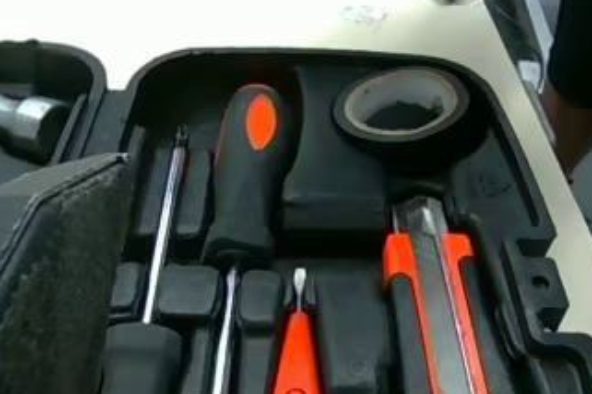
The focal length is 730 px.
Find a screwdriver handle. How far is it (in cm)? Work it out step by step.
Position in the image: (255, 133)
Endpoints: (213, 173), (281, 183)
Size in the image = sqrt((281 - 213)^2 + (183 - 173)^2) = 69 px
Real size: about 2.4 cm
Depth = focal length * real size / size in the image = 730 * 2.4 / 69 = 25.4 cm
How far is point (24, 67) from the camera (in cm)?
27.4
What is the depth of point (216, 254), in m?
0.22
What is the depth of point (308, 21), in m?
0.40
